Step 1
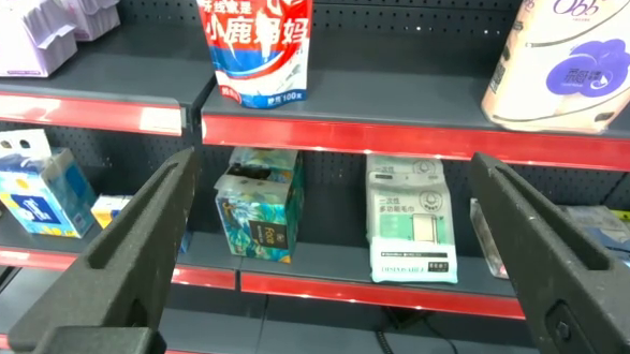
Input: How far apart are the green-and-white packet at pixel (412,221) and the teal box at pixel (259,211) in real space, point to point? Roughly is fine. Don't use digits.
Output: Three hundred fifteen millimetres
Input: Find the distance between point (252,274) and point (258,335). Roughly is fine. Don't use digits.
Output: Three hundred forty millimetres
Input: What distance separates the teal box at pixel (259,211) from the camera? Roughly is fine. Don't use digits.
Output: Six hundred twenty-nine millimetres
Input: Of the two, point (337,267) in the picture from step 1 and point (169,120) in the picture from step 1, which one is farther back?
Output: Point (337,267) in the picture from step 1
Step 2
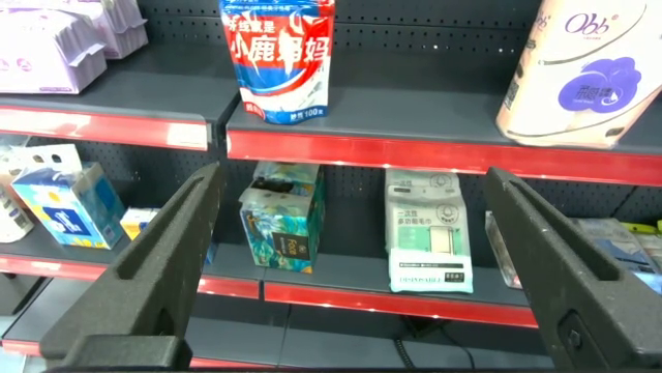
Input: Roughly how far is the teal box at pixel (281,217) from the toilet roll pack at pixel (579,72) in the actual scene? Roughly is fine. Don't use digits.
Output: Four hundred seventy-five millimetres
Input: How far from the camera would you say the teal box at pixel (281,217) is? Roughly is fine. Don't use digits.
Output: Six hundred nineteen millimetres
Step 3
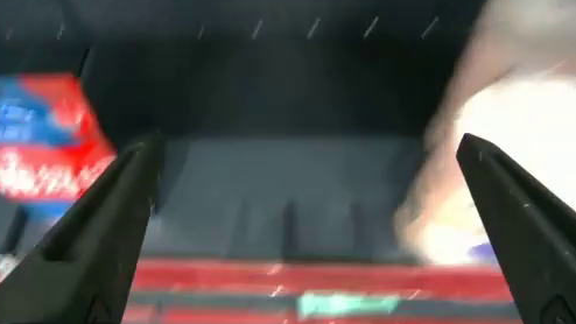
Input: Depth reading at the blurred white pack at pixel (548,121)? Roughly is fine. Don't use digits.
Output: Two hundred seven millimetres
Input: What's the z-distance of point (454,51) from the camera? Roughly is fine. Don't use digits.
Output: Four hundred seventy-seven millimetres
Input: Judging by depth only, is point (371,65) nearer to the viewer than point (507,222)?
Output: No
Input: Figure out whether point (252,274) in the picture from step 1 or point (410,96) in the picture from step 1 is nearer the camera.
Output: Point (410,96) in the picture from step 1
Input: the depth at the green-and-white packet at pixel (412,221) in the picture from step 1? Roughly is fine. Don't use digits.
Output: Seven hundred twenty-two millimetres
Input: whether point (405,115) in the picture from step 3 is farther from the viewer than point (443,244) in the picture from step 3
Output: Yes
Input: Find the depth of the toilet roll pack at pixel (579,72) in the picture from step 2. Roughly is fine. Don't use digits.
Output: Three hundred seventy-seven millimetres
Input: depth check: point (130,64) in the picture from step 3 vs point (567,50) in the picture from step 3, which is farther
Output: Point (130,64) in the picture from step 3
